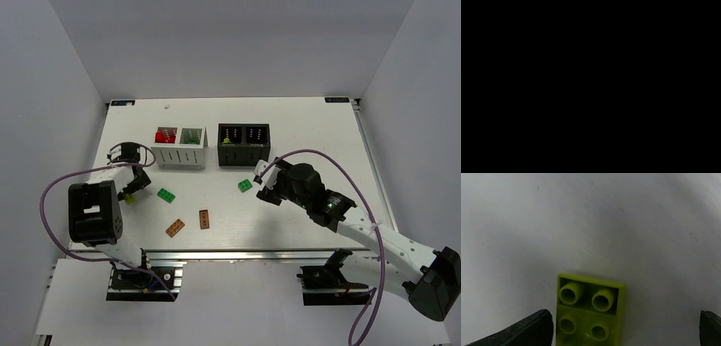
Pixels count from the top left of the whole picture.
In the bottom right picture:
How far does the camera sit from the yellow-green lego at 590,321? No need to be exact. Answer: Somewhere near 14 cm.
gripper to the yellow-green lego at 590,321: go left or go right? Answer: I'm going with left.
